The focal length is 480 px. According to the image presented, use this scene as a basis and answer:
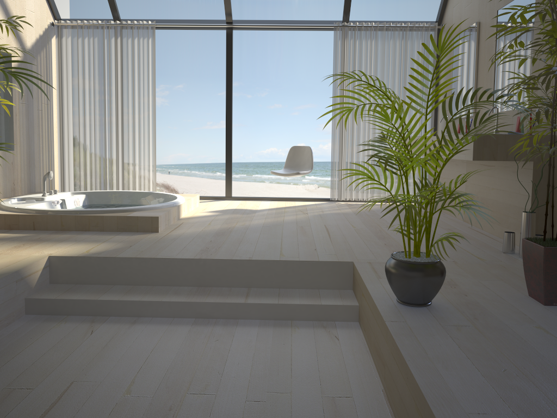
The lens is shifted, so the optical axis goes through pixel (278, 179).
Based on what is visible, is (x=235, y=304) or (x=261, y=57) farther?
(x=261, y=57)

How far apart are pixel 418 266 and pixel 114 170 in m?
4.58

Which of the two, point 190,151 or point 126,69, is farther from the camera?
point 190,151

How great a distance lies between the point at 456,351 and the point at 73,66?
541cm

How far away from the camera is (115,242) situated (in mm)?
3324

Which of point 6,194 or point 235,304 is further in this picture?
point 6,194

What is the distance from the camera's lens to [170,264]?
2.89 m

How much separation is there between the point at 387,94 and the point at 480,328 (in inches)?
40.5

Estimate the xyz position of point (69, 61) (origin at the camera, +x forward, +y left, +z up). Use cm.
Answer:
(571, 247, 140)

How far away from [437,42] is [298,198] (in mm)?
2460

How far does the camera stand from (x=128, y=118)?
18.7 ft

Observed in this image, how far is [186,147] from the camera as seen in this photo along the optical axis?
15699 mm

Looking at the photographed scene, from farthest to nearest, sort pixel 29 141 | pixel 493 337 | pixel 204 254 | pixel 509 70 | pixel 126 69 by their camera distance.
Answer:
pixel 126 69, pixel 29 141, pixel 509 70, pixel 204 254, pixel 493 337

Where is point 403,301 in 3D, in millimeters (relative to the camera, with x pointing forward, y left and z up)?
(2078, -541, -525)

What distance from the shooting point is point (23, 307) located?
8.66 ft

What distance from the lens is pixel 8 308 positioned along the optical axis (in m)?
2.50

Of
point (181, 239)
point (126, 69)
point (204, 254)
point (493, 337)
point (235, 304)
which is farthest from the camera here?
point (126, 69)

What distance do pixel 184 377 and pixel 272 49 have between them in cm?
1478

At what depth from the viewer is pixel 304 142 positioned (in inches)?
630

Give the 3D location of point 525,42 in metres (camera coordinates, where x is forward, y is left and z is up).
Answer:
(3.60, -1.85, 1.03)

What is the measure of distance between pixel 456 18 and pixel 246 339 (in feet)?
13.9

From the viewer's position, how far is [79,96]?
5.70 m

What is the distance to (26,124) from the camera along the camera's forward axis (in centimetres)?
514
